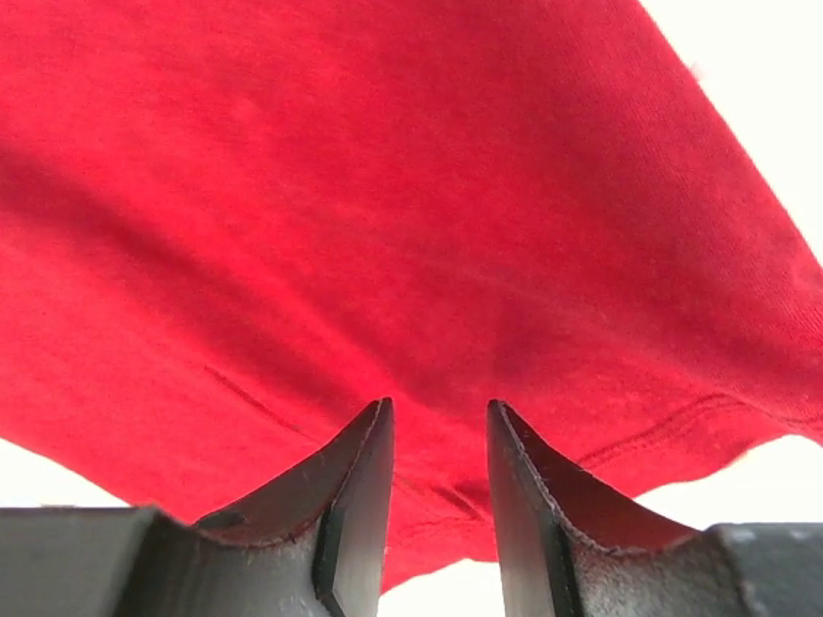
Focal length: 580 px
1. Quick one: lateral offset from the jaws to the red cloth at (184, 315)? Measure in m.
0.068 meters left
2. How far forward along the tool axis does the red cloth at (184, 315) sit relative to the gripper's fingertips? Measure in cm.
2.1 centimeters
